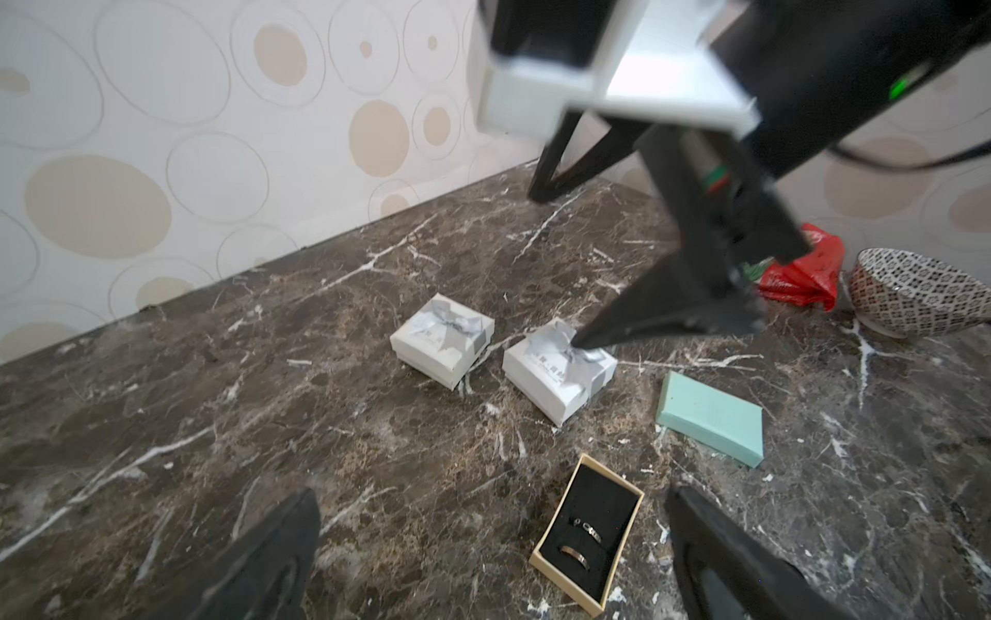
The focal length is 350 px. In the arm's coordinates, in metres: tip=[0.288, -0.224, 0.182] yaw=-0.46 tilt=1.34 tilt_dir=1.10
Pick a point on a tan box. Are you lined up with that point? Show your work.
Tan box: at (576, 592)
Going straight down, the gripper lands: below the image
Error right in the image ≈ 0.057 m
Error up in the image ≈ 0.017 m
Image right, in the arm's axes = (cos(yaw), sin(yaw)) = (cos(-0.46), sin(-0.46)) = (0.896, -0.444)
Image up, in the arm's axes = (-sin(yaw), cos(yaw)) = (0.444, 0.896)
Move = error right × image right + error up × image up = 0.057 × (0.896, -0.444) + 0.017 × (0.444, 0.896) = (0.059, -0.010) m
Target = tip + move = (0.288, -0.224) + (0.059, -0.010) = (0.347, -0.234) m
Distance to move = √(0.059² + (-0.010)²) = 0.060 m
Lined up (within 0.02 m)? 0.060 ≥ 0.02, so no
